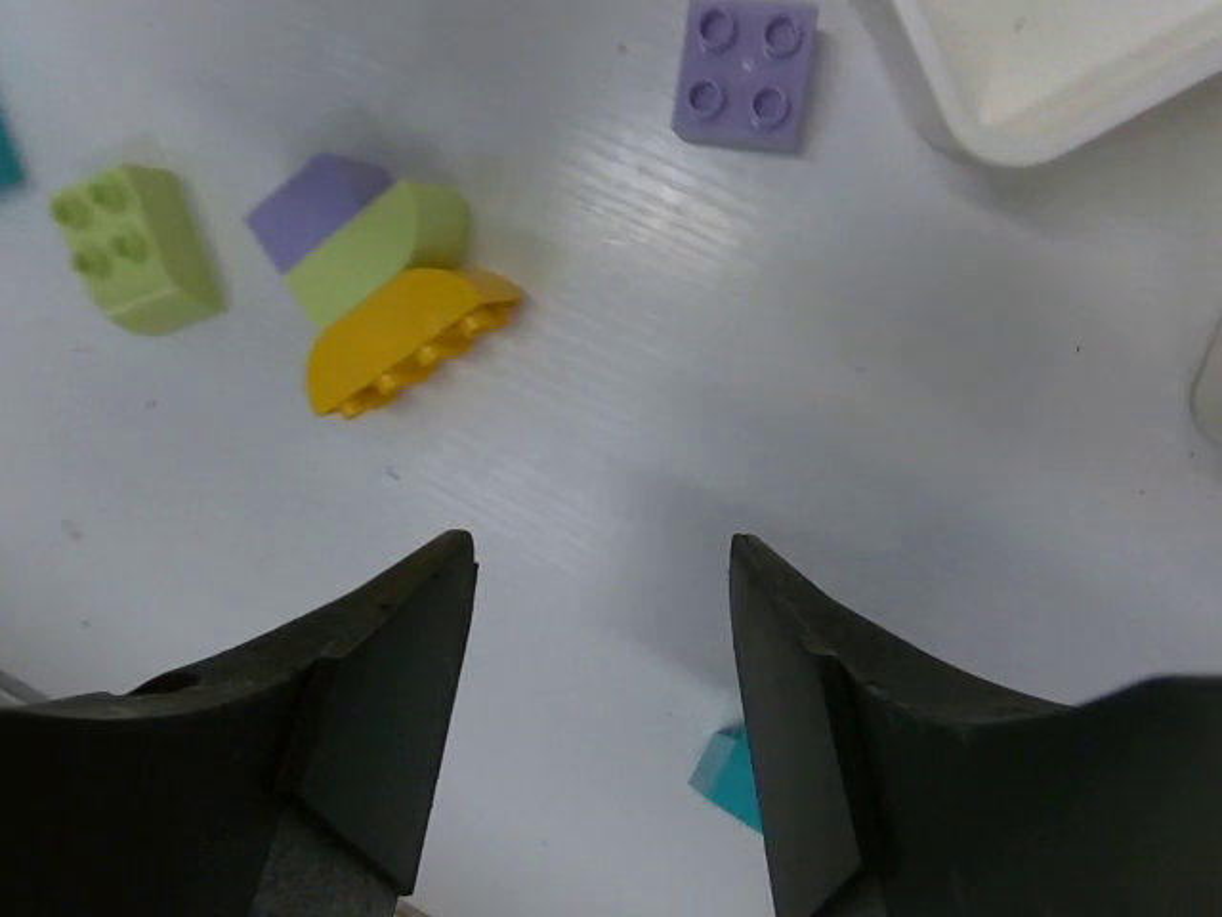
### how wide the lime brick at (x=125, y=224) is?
0.036 m

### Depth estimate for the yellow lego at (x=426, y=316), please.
0.204 m

